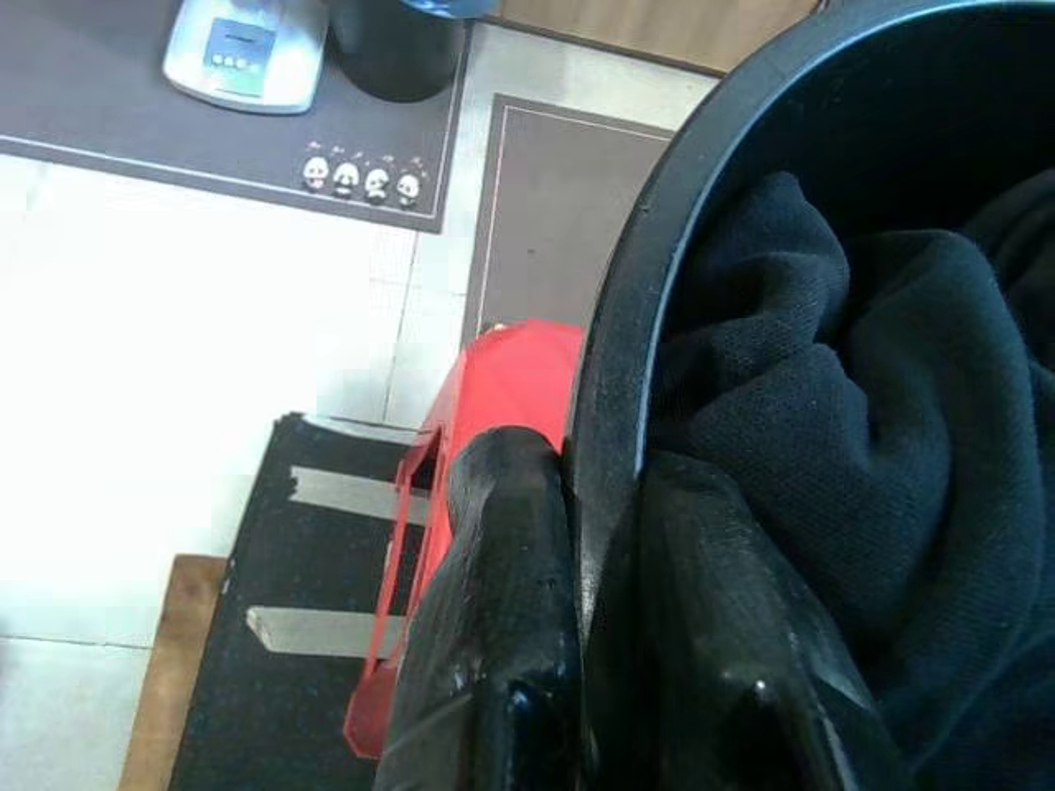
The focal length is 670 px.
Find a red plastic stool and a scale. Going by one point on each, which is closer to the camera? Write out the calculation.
Red plastic stool: at (515, 378), depth ~ 43.7 cm
Scale: at (248, 56), depth ~ 103.6 cm
Compare the depths: 43.7 < 103.6
Closer to the camera: red plastic stool
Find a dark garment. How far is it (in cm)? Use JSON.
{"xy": [866, 383], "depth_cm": 11.5}
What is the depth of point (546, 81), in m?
1.141
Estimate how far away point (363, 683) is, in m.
0.700
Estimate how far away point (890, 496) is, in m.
0.094
